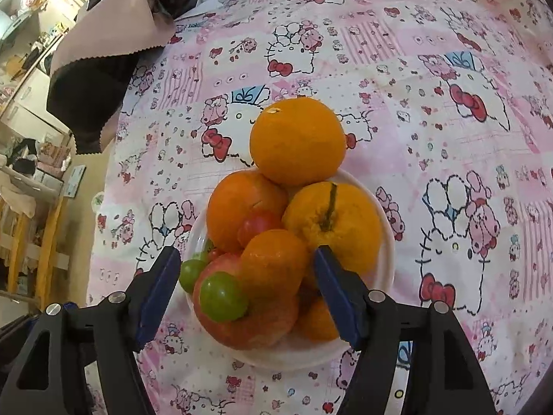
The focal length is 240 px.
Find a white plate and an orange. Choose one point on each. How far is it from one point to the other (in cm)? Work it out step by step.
White plate: pixel (293, 353), depth ≈ 16.2 cm
Orange: pixel (297, 141), depth ≈ 17.1 cm
Offset across the image ≈ 17.2 cm
Depth offset = 17.1 − 16.2 = 0.9 cm
Distance = √(offset across the image² + depth offset²) = √(17.2² + 0.9²) = 17.2 cm
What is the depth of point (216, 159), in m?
0.297
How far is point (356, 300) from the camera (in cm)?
7.3
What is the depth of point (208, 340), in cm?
20.9
